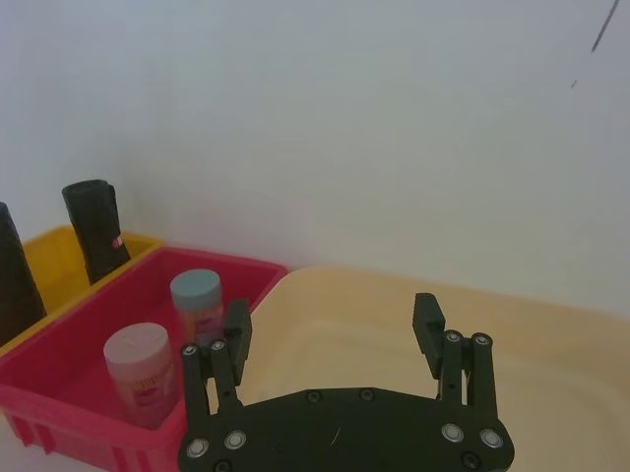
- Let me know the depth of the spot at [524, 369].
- 38.7 cm.
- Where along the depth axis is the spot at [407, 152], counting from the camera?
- 36.4 cm.
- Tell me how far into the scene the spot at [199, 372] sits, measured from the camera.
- 14.0 cm.
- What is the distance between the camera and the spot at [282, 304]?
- 41.2 cm.
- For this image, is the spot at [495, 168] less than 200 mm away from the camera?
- No.
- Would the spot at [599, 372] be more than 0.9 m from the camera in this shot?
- No.
